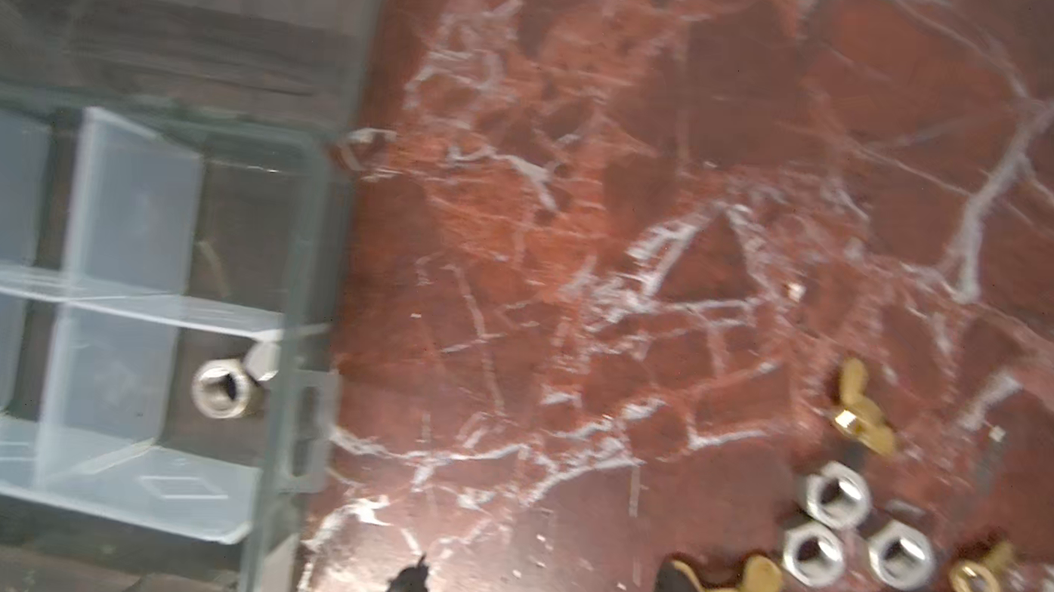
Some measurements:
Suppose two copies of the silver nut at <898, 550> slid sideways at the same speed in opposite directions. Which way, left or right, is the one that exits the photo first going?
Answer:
right
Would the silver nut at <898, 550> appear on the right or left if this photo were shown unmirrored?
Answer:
right
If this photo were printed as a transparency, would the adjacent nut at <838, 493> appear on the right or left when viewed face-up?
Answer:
right
